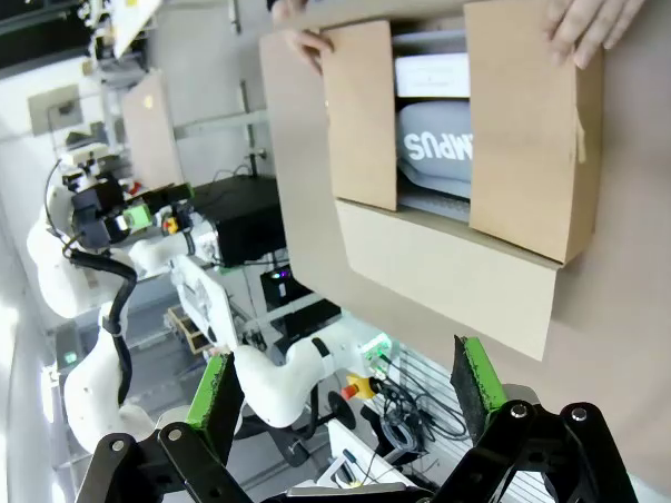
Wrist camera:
Point [58, 38]: more than 300 centimeters from the lens or not?
=> yes
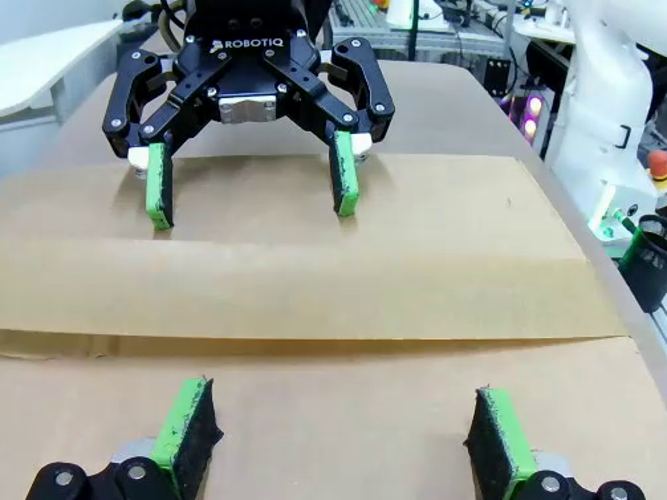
Point [287, 379]: more than 8 centimeters from the lens or not?
=> yes
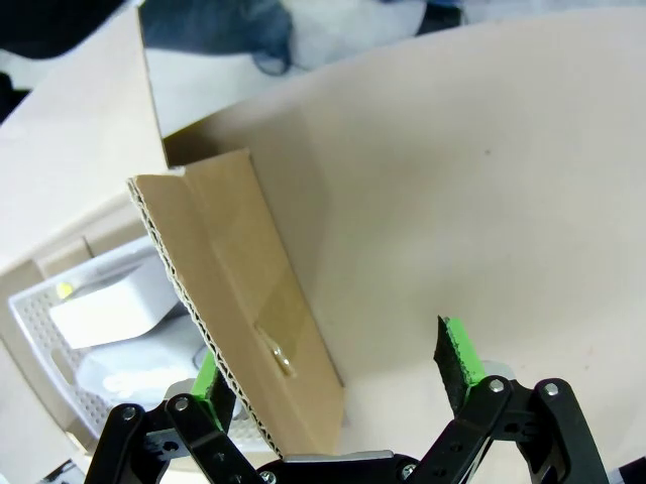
Point [558, 128]: more than 13 centimeters from the lens or not?
=> yes
